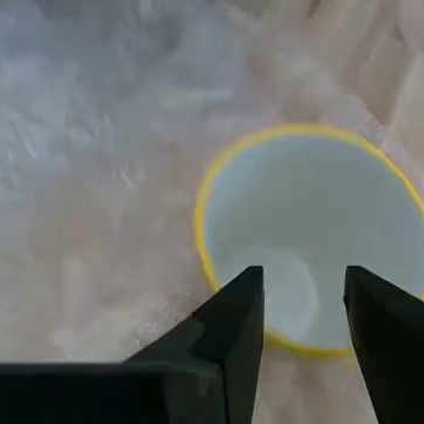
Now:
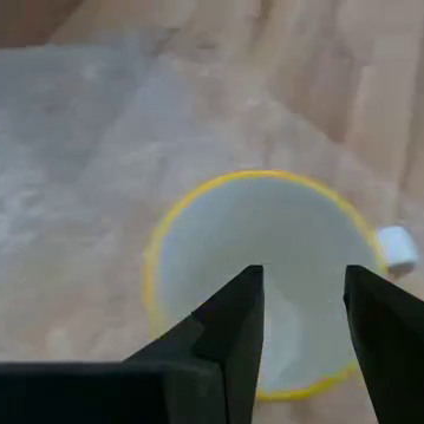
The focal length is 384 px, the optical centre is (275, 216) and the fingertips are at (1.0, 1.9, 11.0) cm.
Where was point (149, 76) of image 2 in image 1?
[203, 23]
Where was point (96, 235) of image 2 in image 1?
[131, 171]
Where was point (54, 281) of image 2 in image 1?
[86, 210]
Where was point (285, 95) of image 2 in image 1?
[335, 67]
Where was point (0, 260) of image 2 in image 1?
[38, 178]
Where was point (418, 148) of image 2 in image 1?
out of view
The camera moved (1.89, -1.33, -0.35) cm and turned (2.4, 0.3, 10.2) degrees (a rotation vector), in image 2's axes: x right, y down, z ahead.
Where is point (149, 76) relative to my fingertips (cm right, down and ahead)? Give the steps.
Same point in image 1: (203, 23)
Lens distortion: small
Without the rotation = (203, 23) rotated by (-2.4, -0.3, -10.2) degrees = (171, 58)
Parallax in x = 171 - 149 = 22 px
Pixels from centre = 171 - 275 = -104 px
Depth = (focal length × move right - pixels from centre × move ahead) / parallax = (384 × 1.89 - (-104) × (-0.35)) / 22 = (725.76 - 36.4) / 22 = 689.36 / 22 = 31.3 cm
Right of the camera ≈ -10.4 cm
Down from the camera ≈ -11.6 cm
From the fingertips = (right, down, depth) - fingertips = (-10.4, -11.6, 31.3) - (1.0, 1.9, 11.0) = (-11.4, -13.5, 20.3) cm
Is that point where the fingertips would close? no
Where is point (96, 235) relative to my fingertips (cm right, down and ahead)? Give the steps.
Same point in image 1: (131, 171)
Lens distortion: small
Without the rotation = (131, 171) rotated by (-2.4, -0.3, -10.2) degrees = (125, 213)
Parallax in x = 125 - 96 = 29 px
Pixels from centre = 125 - 275 = -150 px
Depth = (focal length × move right - pixels from centre × move ahead) / parallax = (384 × 1.89 - (-150) × (-0.35)) / 29 = (725.76 - 52.5) / 29 = 673.26 / 29 = 23.2 cm
Right of the camera = (x - centre x) × depth / focal length = (96 - 275) × 23.2 / 384 = -10.8 cm
Down from the camera = (y - centre y) × depth / focal length = (235 - 216) × 23.2 / 384 = 1.1 cm
From the fingertips = (right, down, depth) - fingertips = (-10.8, 1.1, 23.2) - (1.0, 1.9, 11.0) = (-11.8, -0.8, 12.2) cm
Is that point where the fingertips would close? no
